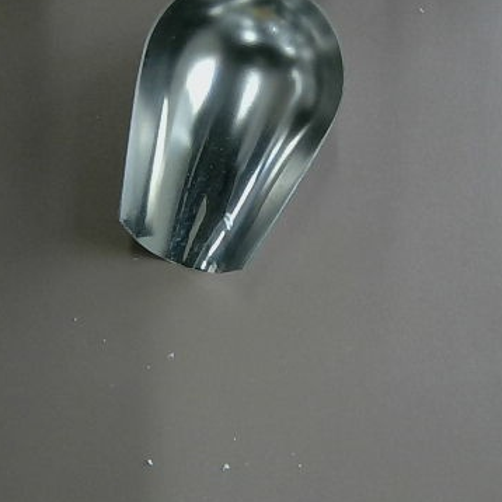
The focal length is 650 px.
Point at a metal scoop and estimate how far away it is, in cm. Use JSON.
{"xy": [227, 146], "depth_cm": 32.2}
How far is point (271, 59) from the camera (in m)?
0.32
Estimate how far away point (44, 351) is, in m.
0.34
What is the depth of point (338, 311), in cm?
34.3
